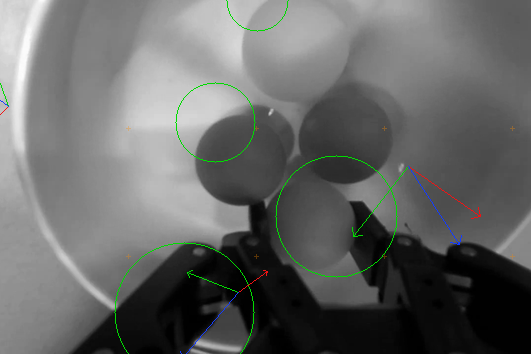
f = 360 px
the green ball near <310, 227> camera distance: 138 mm
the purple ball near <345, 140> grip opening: 37 mm
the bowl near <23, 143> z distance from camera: 93 mm
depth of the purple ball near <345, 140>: 142 mm
